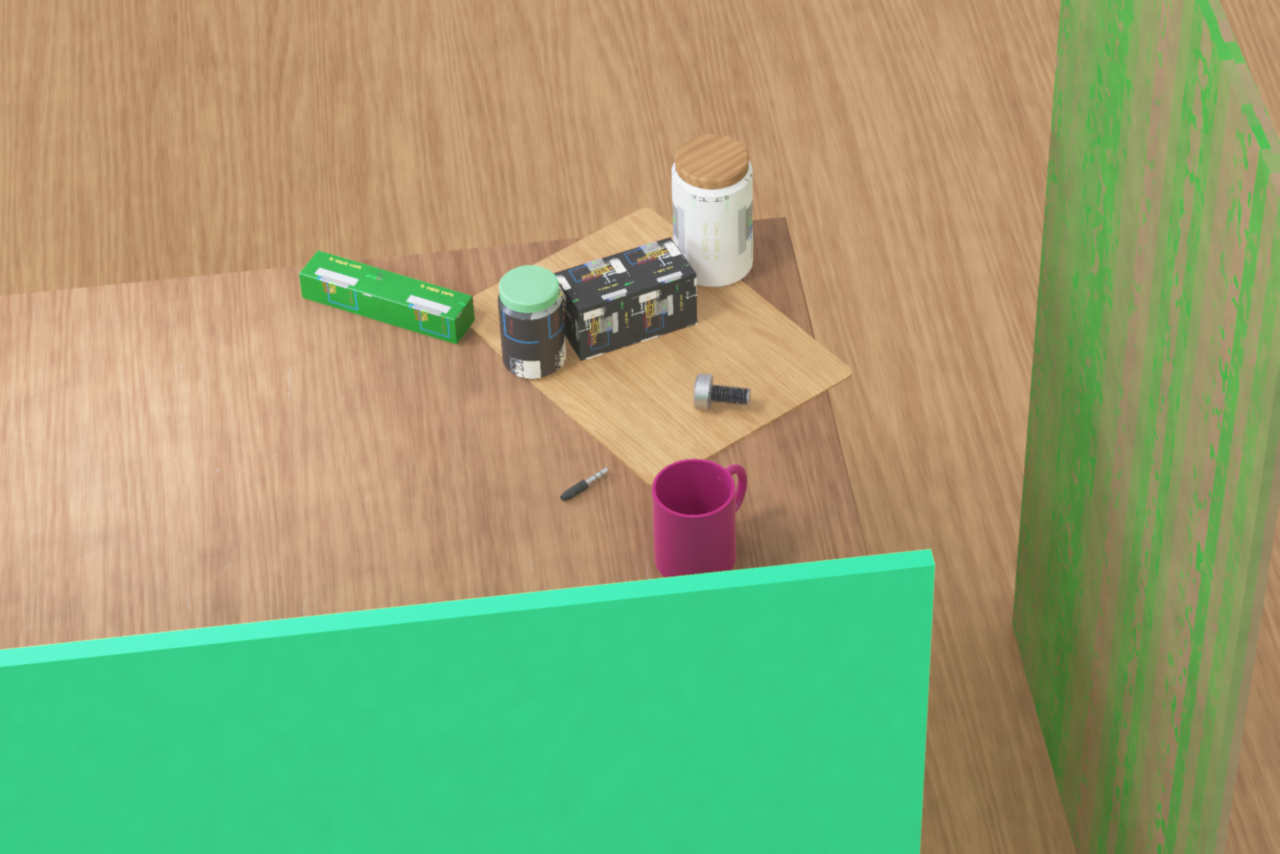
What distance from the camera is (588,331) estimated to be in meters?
3.352

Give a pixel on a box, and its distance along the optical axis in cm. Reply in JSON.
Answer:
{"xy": [387, 297], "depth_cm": 340.5}

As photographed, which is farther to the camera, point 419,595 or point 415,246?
point 415,246

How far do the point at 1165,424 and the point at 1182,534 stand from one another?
111 mm

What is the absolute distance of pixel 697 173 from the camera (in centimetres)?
335.9

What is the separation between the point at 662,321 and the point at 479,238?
1.314m

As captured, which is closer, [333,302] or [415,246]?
[333,302]

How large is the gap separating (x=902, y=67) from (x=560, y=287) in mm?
1698

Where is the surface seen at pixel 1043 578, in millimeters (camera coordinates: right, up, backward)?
(488, -183, -3835)

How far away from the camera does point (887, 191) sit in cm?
471.7

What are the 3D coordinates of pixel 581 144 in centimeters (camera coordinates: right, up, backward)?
(-8.9, 42.9, -481.8)

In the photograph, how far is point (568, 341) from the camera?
11.146 ft

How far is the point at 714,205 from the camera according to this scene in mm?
3370

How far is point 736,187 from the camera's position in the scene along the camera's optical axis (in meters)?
3.368

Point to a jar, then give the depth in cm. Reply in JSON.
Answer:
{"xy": [714, 208], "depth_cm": 337.2}

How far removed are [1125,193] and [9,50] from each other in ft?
7.857

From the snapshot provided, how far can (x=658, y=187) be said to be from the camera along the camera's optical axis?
4739 mm

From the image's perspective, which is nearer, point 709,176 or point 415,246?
point 709,176

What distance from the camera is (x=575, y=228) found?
4.676 meters
